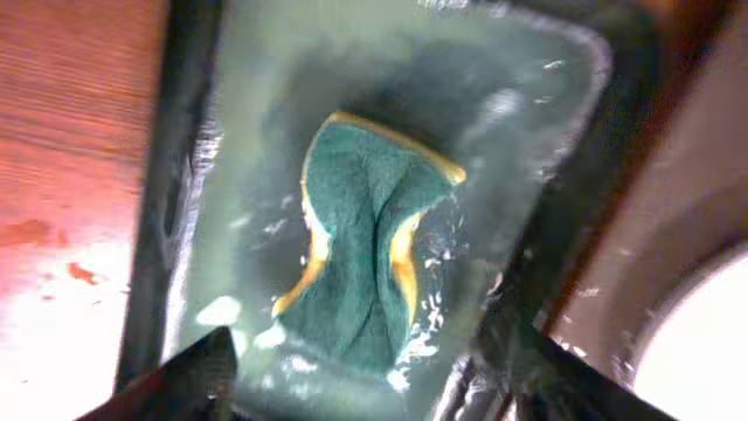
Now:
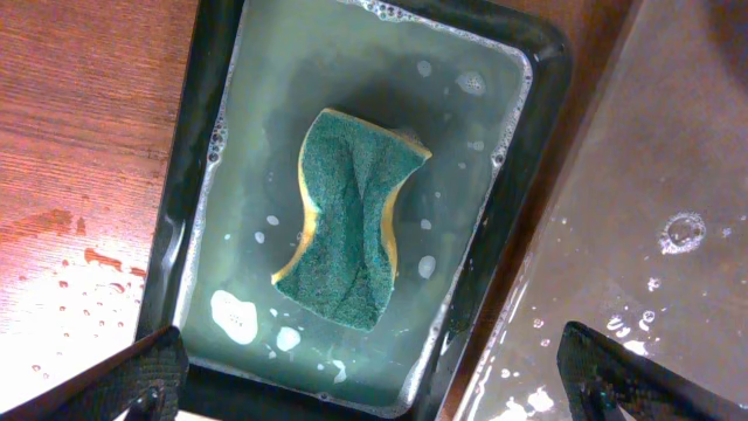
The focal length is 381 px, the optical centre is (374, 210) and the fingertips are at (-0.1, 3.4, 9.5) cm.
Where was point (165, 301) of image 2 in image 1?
[151, 327]
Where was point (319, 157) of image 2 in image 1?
[327, 177]
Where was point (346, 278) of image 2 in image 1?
[357, 316]
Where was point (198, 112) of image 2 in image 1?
[178, 116]
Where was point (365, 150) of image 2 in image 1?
[381, 168]
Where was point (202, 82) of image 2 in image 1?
[184, 77]
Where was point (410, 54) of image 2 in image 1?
[443, 40]
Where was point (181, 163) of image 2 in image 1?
[162, 174]
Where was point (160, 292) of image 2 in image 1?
[145, 318]
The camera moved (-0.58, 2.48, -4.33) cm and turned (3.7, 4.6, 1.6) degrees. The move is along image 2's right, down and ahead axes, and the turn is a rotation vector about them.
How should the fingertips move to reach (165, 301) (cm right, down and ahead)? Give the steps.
Match in image 1: (151, 327)
Lens distortion: small
With the camera's turn undone = (151, 327) rotated by (-3.7, -4.6, -1.6) degrees = (106, 369)
Parallax in y = 369 - 301 = 68 px
Pixels from centre = 369 - 210 = 159 px
Depth = (focal length · move down - pixels from centre · move ahead) / parallax = (381 · 2.48 - 159 · (-4.33)) / 68 = (944.88 - (-688.47)) / 68 = 1633.35 / 68 = 24.0 cm
Right of the camera = (x - centre x) · depth / focal length = (165 - 374) · 24.0 / 381 = -13.2 cm
Down from the camera = (y - centre y) · depth / focal length = (301 - 210) · 24.0 / 381 = 5.7 cm
Offset = (right, down, depth) - fingertips = (-13.2, 5.7, 24.0) - (-0.1, 3.4, 9.5) = (-13.1, 2.3, 14.5) cm
Would the fingertips close on that exact spot? no
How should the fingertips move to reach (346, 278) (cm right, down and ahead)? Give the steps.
Match in image 1: (357, 316)
Lens distortion: small
With the camera's turn undone = (357, 316) rotated by (-3.7, -4.6, -1.6) degrees = (329, 345)
Parallax in y = 345 - 278 = 67 px
Pixels from centre = 345 - 210 = 135 px
Depth = (focal length · move down - pixels from centre · move ahead) / parallax = (381 · 2.48 - 135 · (-4.33)) / 67 = (944.88 - (-584.55)) / 67 = 1529.43 / 67 = 22.8 cm
Right of the camera = (x - centre x) · depth / focal length = (346 - 374) · 22.8 / 381 = -1.7 cm
Down from the camera = (y - centre y) · depth / focal length = (278 - 210) · 22.8 / 381 = 4.1 cm
Offset = (right, down, depth) - fingertips = (-1.7, 4.1, 22.8) - (-0.1, 3.4, 9.5) = (-1.6, 0.7, 13.3) cm
Would the fingertips close on that exact spot? no
